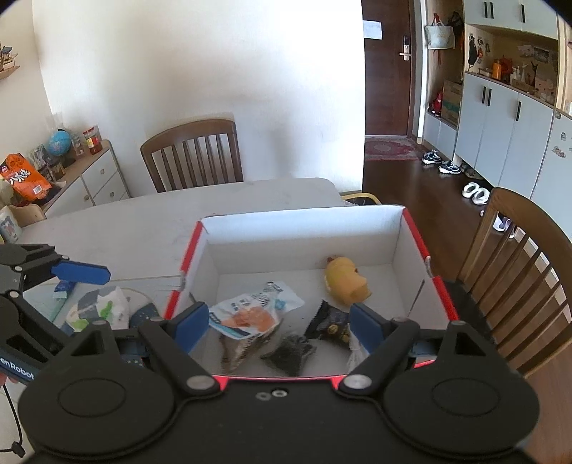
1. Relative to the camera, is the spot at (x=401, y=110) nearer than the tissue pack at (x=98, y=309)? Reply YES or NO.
NO
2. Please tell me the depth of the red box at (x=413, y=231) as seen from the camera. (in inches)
11.5 in, roughly.
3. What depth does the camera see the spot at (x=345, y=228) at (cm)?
It's about 34.8 cm away.
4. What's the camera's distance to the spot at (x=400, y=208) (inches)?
Roughly 12.6 in.
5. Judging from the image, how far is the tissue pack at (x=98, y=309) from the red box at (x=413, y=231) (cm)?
It comes to 43.9 cm.
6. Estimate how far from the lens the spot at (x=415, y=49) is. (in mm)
1931 mm.
